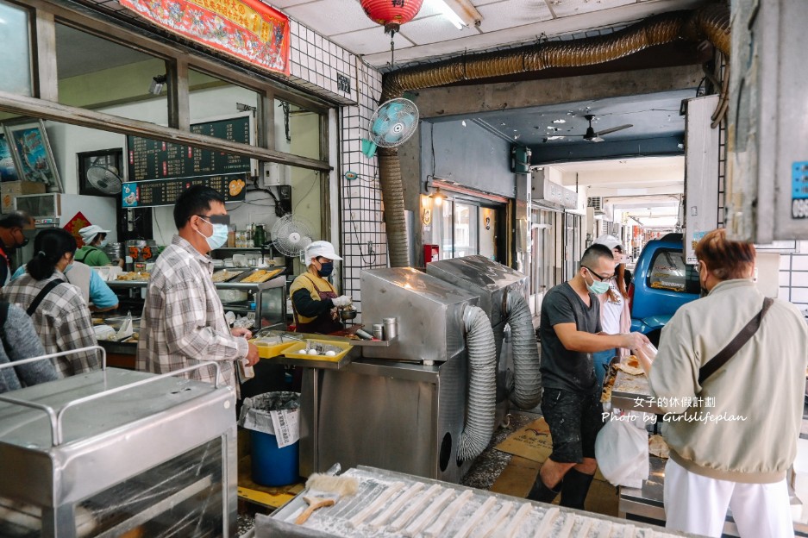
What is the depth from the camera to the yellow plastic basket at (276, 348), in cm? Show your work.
Opposite edges: (253, 343), (298, 341)
Actual span parallel to the image plane ≈ 32.8 cm
Span in the image = √((298 − 253)² + (343 − 341)²) = 45 px
Focal length ≈ 490 px
Distance = focal length × actual span ÷ span in the image = 490 × 32.8 ÷ 45 = 357.2 cm
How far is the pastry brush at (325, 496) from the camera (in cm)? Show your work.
Opposite edges: (294, 522), (358, 484)
Actual span parallel to the image plane ≈ 23.2 cm
Span in the image = √((358 − 294)² + (522 − 484)²) = 74 px
Distance = focal length × actual span ÷ span in the image = 490 × 23.2 ÷ 74 = 153.6 cm
